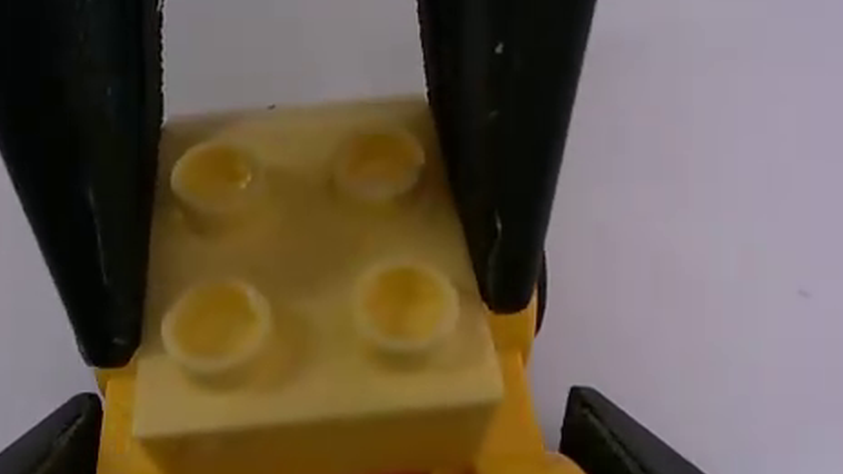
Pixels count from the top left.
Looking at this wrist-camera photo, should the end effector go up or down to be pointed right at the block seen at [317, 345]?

up

